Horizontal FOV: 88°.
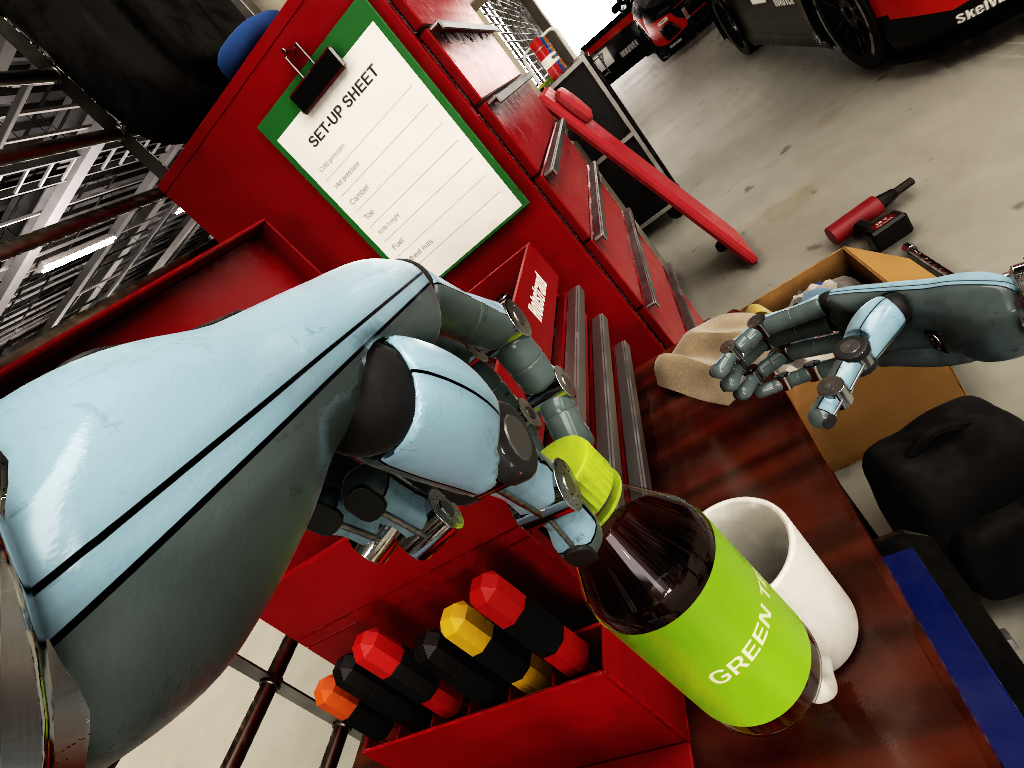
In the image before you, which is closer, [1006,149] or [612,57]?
[1006,149]

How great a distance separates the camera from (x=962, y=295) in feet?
1.171

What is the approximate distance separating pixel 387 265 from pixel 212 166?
815mm

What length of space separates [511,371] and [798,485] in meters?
0.351

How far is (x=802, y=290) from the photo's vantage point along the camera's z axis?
4.664 feet

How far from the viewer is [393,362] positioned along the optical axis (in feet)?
0.358

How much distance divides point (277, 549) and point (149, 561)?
0.018 metres

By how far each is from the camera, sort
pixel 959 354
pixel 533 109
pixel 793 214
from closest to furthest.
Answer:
pixel 959 354 < pixel 533 109 < pixel 793 214

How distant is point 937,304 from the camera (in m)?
0.370

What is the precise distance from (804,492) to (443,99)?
0.619 meters

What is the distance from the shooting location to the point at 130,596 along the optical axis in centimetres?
5.2

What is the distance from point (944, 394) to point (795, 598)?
1121 millimetres

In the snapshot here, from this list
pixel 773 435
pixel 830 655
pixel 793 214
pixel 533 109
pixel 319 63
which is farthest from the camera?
pixel 793 214

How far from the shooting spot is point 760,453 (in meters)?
0.501

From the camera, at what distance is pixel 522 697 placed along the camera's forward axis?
35.9cm

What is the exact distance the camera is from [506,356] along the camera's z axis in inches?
8.10

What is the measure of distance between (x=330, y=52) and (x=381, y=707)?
0.725 m

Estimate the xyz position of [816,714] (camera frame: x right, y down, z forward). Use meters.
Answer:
(0.187, 0.202, 0.327)

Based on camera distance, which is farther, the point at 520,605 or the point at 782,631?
the point at 520,605

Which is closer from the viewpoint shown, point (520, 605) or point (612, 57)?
point (520, 605)

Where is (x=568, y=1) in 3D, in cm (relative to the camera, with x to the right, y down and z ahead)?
(217.2, -1470.5, 2049.4)

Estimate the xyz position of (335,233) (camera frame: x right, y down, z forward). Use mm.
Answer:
(-271, -231, 817)

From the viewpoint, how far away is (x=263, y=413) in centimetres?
7.2
